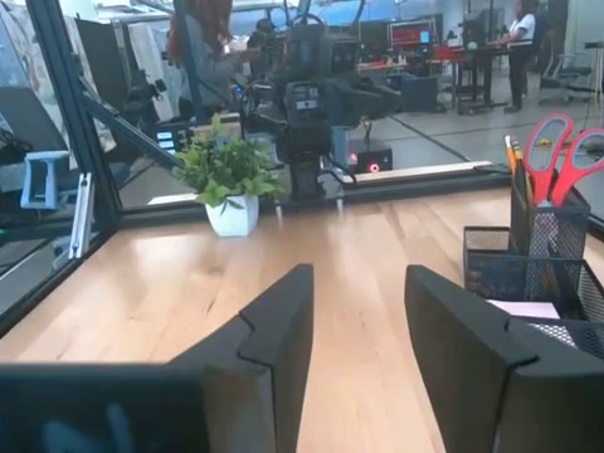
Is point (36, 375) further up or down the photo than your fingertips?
Down.
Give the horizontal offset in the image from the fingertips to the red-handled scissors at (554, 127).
Right by 23.7 centimetres.
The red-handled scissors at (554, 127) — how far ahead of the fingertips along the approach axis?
Roughly 34.0 centimetres.
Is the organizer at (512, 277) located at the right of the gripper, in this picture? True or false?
True.
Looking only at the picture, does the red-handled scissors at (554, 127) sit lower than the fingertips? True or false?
False.
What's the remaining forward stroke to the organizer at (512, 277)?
Roughly 26.8 centimetres.
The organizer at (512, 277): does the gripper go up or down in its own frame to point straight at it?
Down.
